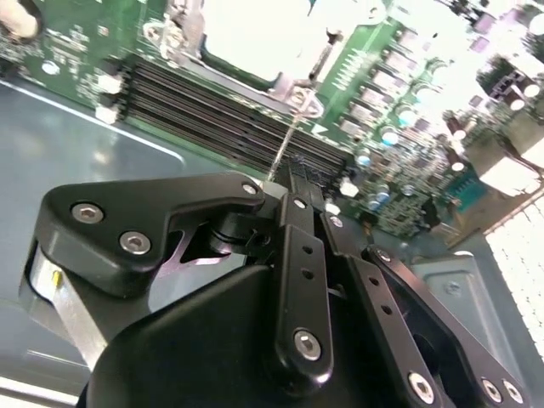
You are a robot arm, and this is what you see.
**Guess how far the black linkage at 297,256 is from the lens. Use mm. A rough figure will do.**
86 mm.

**which of the spot at 319,228 and the thin retention lever at 293,127 does the camera see from farther away**
The thin retention lever at 293,127.

**Tell me how far into the scene the spot at 131,107 sits, measured from the camera. Use mm. A rough figure will do.**
200 mm.

**In the actual world, the spot at 87,261 is how far from the thin retention lever at 293,127 in mm? A rough figure will do.**
153 mm.

**the camera and the spot at 382,236 more than 580 mm apart? True or false?**
False.

**What's the z-distance of the spot at 221,350 from the camera in mm? A rough figure will do.**
62 mm.

**Please determine how far apart the spot at 221,350 and the black linkage at 297,256 are. Use mm. A rough figure will do.**
32 mm.

